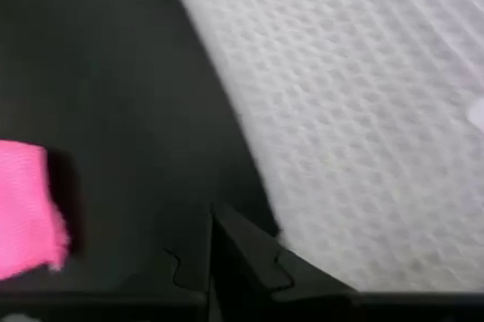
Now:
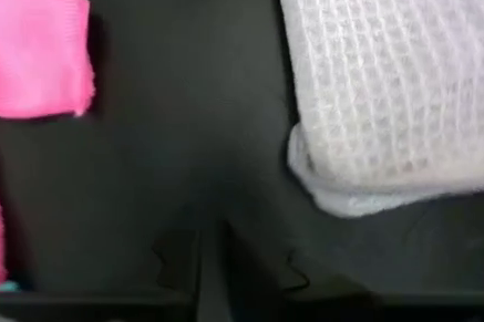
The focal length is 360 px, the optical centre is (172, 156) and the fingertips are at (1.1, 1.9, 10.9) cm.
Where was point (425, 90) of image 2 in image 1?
[413, 181]
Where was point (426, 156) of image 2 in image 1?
[433, 252]
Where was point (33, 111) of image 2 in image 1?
[9, 270]
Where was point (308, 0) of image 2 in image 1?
[263, 108]
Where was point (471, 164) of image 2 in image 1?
out of view
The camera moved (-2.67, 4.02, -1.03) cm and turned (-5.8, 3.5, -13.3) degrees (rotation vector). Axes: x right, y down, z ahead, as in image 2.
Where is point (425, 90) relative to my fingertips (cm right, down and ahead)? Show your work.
In image 1: (413, 181)
Lens distortion: small
Corrected for the turn = (413, 181) rotated by (5.8, -3.5, 13.3) degrees = (373, 194)
Disparity in y = 194 - 90 = 104 px
Pixels from centre = 194 - 156 = 38 px
Depth = (focal length * move down - pixels from centre * move ahead) / disparity = (360 * 4.02 - 38 * (-1.03)) / 104 = (1447.2 - (-39.14)) / 104 = 1486.34 / 104 = 14.3 cm
Right of the camera ~ 10.2 cm
Down from the camera ~ -2.7 cm
From the fingertips = (right, down, depth) - fingertips = (10.2, -2.7, 14.3) - (1.1, 1.9, 10.9) = (9.1, -4.6, 3.4) cm
Would closing now pinch that exact spot? no
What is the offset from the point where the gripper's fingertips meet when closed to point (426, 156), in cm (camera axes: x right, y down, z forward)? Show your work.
In image 1: (433, 252)
Lens distortion: small
Corrected for the turn = (433, 252) rotated by (5.8, -3.5, 13.3) degrees = (372, 262)
Disparity in y = 262 - 156 = 106 px
Pixels from centre = 262 - 156 = 106 px
Depth = (focal length * move down - pixels from centre * move ahead) / disparity = (360 * 4.02 - 106 * (-1.03)) / 106 = (1447.2 - (-109.18)) / 106 = 1556.38 / 106 = 14.7 cm
Right of the camera = (x - centre x) * depth / focal length = (426 - 172) * 14.7 / 360 = 10.4 cm
Down from the camera = (y - centre y) * depth / focal length = (156 - 156) * 14.7 / 360 = 0.0 cm
From the fingertips = (right, down, depth) - fingertips = (10.4, 0.0, 14.7) - (1.1, 1.9, 10.9) = (9.3, -1.9, 3.8) cm
Would closing now pinch that exact spot? no
